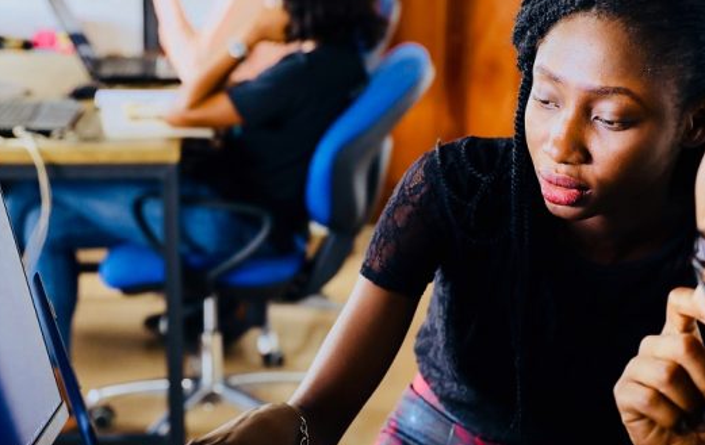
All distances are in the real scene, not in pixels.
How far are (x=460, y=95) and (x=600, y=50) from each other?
9.35ft

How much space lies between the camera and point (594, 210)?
1.15 m

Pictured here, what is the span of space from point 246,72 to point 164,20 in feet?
1.50

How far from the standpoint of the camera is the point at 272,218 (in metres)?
2.40

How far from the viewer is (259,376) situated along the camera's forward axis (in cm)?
287

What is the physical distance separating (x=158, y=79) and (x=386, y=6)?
0.61 meters

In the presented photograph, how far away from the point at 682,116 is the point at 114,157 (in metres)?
1.36

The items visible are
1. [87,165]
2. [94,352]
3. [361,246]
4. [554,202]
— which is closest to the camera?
[554,202]

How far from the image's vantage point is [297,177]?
2.46m

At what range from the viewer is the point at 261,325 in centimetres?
307

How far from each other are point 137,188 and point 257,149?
0.27 metres

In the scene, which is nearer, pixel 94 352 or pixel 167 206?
pixel 167 206

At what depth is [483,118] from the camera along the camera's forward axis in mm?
3923

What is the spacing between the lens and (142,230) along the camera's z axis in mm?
2366

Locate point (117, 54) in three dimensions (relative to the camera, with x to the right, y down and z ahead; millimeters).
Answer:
(-787, -560, 3756)

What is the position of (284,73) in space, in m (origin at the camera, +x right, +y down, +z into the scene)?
(-0.14, -0.31, 2.39)

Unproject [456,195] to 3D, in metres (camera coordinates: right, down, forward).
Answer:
(0.12, -0.03, 1.26)

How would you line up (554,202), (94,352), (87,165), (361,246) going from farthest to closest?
(361,246)
(94,352)
(87,165)
(554,202)

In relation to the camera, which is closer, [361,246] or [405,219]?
[405,219]

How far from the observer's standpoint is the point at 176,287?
7.65 ft

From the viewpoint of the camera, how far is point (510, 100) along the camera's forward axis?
12.6ft

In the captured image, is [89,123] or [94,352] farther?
[94,352]

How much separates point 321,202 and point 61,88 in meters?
0.92
